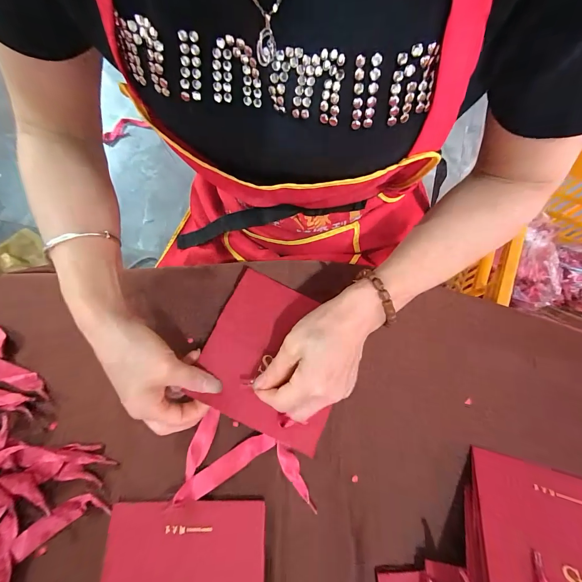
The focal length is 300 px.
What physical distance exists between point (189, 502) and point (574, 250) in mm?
877

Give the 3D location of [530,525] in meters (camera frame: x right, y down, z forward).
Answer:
(0.201, 0.197, 0.250)

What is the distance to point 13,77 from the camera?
225mm

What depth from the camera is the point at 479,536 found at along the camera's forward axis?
9.66 inches

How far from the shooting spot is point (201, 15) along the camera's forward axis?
0.15 m

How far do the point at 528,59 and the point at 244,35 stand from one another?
150mm

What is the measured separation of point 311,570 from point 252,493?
0.08 metres

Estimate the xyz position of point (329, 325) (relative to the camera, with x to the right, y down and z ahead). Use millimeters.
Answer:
(30, 27, 234)

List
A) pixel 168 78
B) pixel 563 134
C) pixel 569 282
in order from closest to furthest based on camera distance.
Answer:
pixel 168 78
pixel 563 134
pixel 569 282

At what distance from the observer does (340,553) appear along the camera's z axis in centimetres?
26.9

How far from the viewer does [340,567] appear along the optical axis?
0.27 metres

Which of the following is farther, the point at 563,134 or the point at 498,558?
the point at 498,558

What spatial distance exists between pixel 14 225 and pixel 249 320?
3.769 ft

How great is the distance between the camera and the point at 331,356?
22.7 cm

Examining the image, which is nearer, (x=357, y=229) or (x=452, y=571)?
(x=452, y=571)

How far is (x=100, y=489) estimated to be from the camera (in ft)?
0.93

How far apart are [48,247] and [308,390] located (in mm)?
242

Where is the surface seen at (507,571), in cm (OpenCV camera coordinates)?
(16.6, 21.5, 22.9)

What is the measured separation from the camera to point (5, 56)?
21.8 centimetres

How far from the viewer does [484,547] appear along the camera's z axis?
0.781ft

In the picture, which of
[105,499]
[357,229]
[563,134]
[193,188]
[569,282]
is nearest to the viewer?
[563,134]

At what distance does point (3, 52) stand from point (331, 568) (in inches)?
19.40

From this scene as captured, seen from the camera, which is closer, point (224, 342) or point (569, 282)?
point (224, 342)
